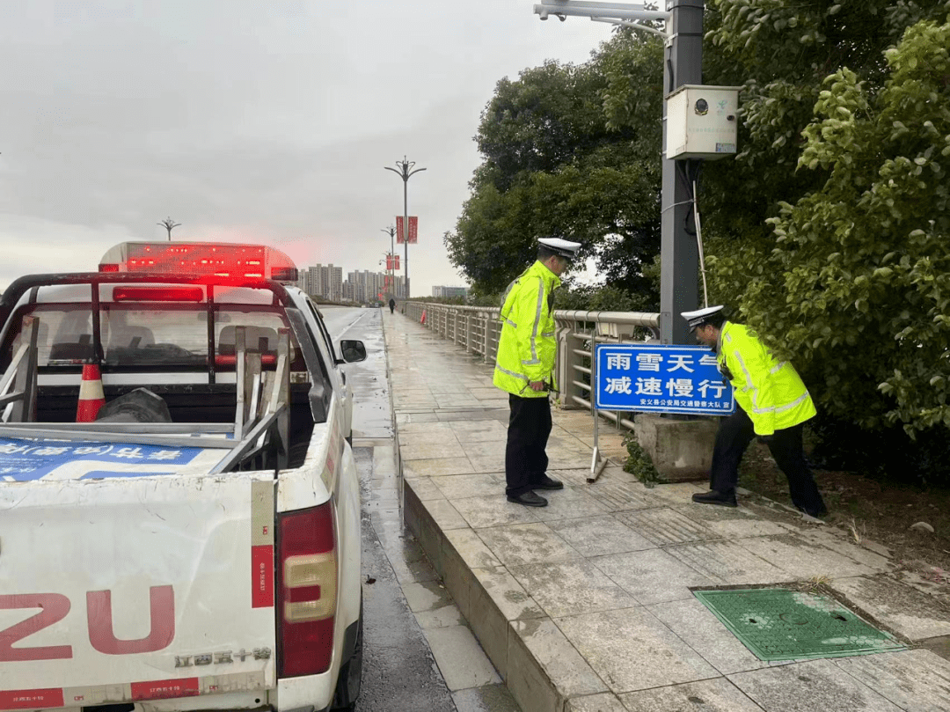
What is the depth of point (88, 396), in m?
3.822
